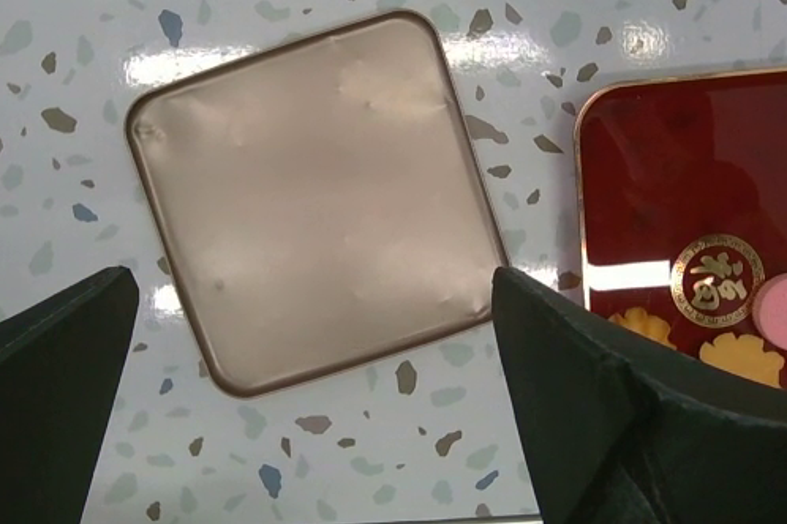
1. To push the brown disc toward the gripper, which side of it should your hand go on, right or left, as seen from the camera?
[A] right
[B] left
A
2. Seen from the wrist camera, if the arm fetches the brown disc and brings it back to the gripper's starting point, is the trip out a move to the left?
[A] yes
[B] no
B
